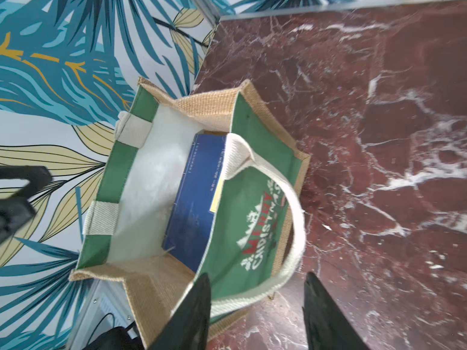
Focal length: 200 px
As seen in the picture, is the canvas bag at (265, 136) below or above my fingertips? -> above
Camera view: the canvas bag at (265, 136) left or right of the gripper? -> right
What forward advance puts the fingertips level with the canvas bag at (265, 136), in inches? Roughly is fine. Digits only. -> 7
